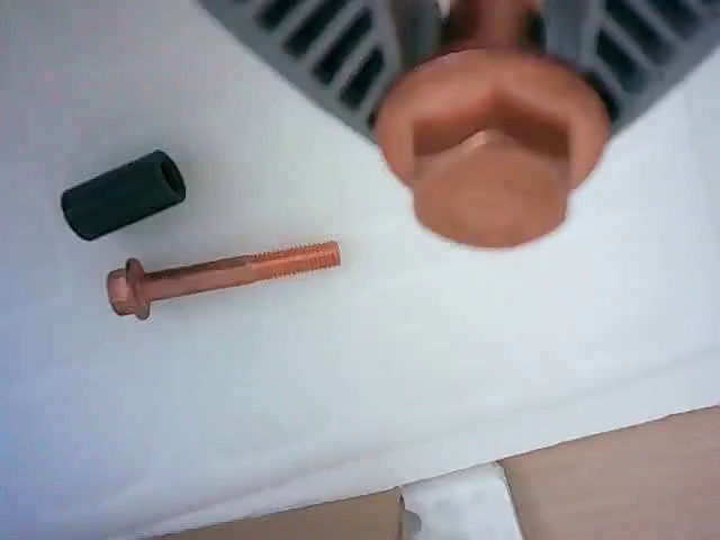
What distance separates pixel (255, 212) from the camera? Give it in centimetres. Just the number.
30.7
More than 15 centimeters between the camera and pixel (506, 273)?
yes
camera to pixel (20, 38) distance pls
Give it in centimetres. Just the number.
29.3
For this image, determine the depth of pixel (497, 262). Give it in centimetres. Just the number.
31.0
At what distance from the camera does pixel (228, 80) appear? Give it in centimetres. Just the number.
30.1
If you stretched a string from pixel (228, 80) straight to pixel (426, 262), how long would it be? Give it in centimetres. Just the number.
16.0
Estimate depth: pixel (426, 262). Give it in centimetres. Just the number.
31.1
